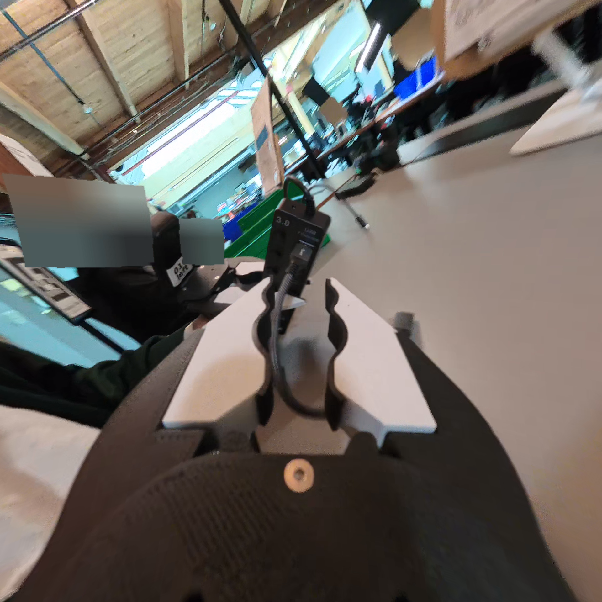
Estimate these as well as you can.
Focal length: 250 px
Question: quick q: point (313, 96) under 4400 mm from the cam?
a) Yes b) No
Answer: a)

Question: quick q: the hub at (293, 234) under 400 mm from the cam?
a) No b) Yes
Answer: b)

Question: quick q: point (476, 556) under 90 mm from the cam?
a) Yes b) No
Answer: a)

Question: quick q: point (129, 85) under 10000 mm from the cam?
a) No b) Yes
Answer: b)

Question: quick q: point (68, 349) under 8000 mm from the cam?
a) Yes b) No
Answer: a)

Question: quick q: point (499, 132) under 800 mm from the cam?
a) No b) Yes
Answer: b)

